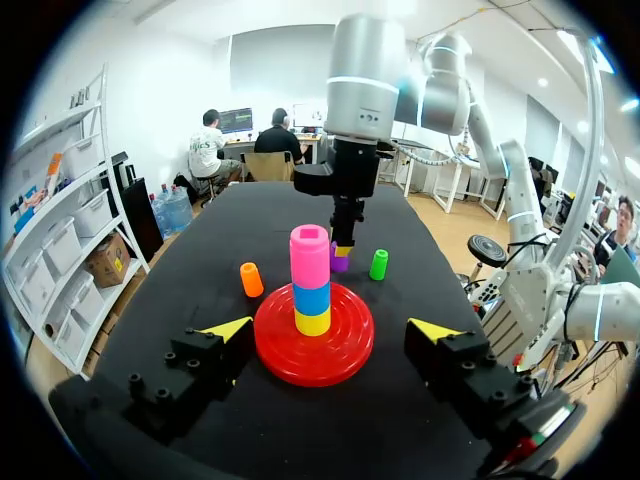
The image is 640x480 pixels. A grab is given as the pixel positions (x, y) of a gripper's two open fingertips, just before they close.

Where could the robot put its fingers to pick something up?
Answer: [[237, 286], [266, 278]]

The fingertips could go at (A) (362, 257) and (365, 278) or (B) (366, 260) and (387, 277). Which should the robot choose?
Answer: B

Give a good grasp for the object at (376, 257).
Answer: [[369, 259], [388, 275]]

